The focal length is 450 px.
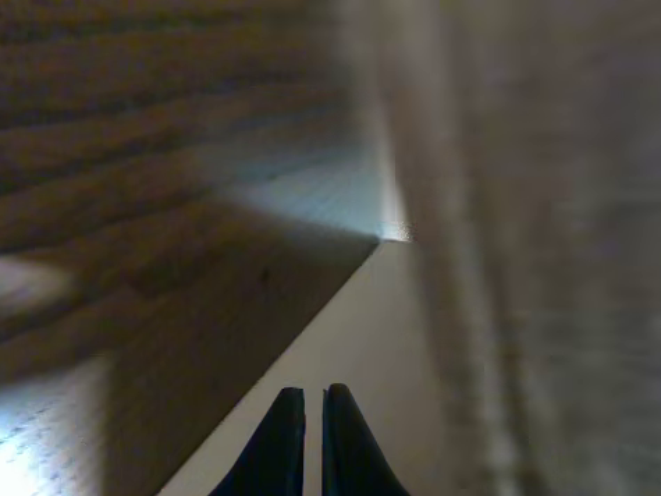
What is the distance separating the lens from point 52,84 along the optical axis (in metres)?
0.083

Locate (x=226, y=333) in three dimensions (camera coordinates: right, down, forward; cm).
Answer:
(-3.3, 2.7, 14.0)

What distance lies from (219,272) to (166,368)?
0.031 m

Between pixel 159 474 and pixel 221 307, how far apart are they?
1.95 inches

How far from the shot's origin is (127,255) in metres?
0.104

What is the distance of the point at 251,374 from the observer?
153 millimetres

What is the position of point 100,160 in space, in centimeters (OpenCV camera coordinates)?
(-4.9, -1.9, 9.5)

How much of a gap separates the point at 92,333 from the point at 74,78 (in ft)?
0.178

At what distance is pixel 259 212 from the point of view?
146 millimetres

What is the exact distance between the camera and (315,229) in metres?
0.178

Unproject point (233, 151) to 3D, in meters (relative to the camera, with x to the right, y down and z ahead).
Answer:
(-0.028, -0.028, 0.130)

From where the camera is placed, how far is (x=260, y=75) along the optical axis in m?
0.137

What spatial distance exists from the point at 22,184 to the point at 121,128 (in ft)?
0.082

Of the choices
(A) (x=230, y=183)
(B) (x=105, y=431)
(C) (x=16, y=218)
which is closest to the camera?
(C) (x=16, y=218)

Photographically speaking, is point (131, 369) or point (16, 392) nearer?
point (16, 392)

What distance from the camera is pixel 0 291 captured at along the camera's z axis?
79mm

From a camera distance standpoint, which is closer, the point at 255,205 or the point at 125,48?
the point at 125,48

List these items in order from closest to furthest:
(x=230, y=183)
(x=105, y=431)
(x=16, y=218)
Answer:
1. (x=16, y=218)
2. (x=105, y=431)
3. (x=230, y=183)

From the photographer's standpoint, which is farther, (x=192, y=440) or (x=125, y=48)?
(x=192, y=440)

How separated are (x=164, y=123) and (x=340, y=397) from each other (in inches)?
2.96

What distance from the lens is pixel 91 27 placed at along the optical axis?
3.49 inches

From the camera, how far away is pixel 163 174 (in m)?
0.109
